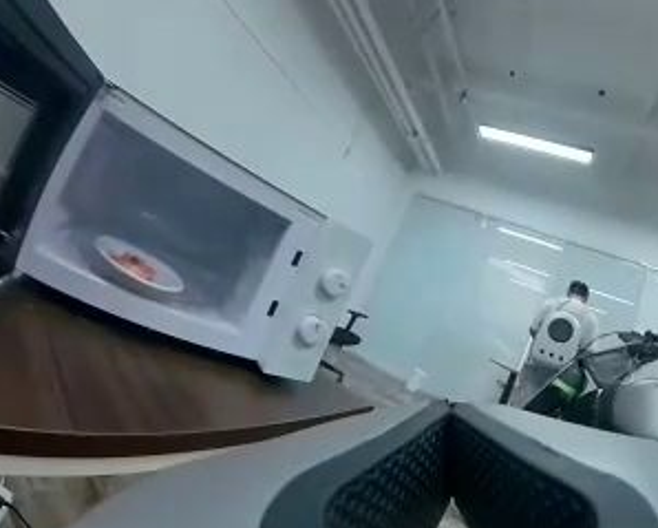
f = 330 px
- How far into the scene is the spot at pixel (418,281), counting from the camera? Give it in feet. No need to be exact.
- 13 ft
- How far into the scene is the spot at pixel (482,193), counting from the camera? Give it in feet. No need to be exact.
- 13 ft
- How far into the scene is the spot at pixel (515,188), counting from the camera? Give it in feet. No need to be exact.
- 12 ft
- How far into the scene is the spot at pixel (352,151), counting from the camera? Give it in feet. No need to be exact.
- 12 ft
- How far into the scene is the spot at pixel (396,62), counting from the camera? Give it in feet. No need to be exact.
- 10 ft
